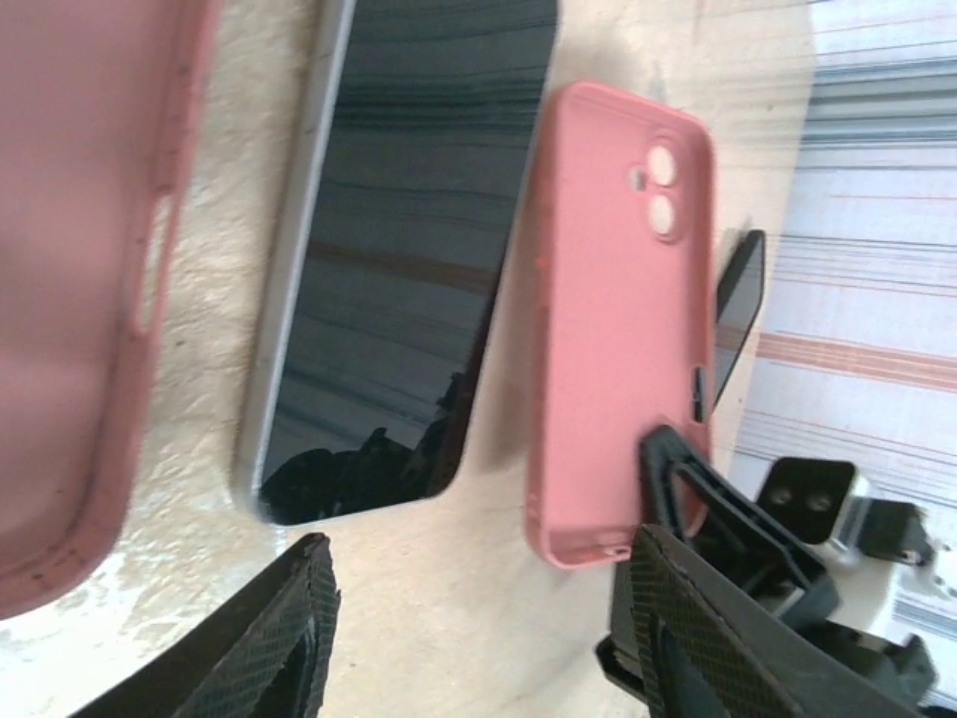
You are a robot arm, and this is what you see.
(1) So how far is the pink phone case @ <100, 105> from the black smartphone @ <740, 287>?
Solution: 41.1 centimeters.
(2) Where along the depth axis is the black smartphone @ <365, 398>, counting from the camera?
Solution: 13.4 centimeters.
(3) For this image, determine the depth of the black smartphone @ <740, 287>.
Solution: 41.4 centimeters.
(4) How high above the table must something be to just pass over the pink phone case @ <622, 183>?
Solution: 4.8 centimeters.
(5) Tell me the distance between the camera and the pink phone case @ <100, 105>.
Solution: 8.5 centimeters.
